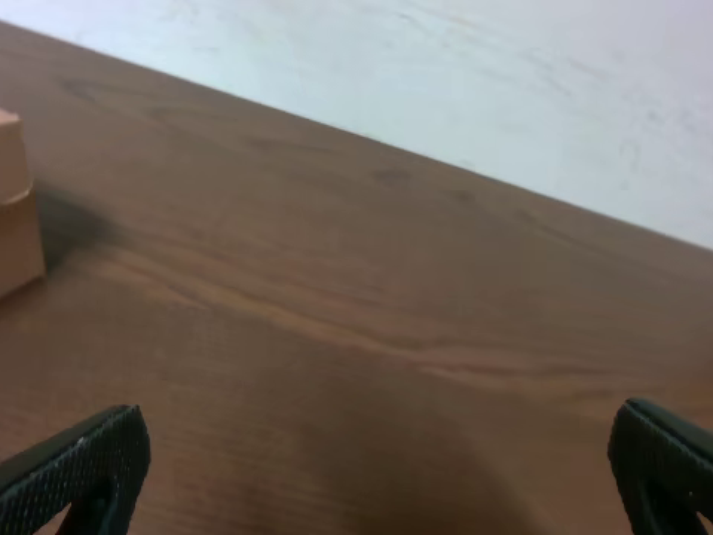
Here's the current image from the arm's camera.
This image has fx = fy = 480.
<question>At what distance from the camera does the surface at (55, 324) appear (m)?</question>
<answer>0.270 meters</answer>
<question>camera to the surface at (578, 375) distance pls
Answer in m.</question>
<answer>0.350 meters</answer>
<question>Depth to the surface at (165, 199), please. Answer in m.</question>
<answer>0.385 meters</answer>
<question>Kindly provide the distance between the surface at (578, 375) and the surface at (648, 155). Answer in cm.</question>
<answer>33.8 centimeters</answer>
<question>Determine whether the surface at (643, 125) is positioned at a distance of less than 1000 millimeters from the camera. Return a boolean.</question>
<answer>true</answer>
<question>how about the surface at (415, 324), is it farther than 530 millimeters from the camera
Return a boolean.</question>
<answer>false</answer>
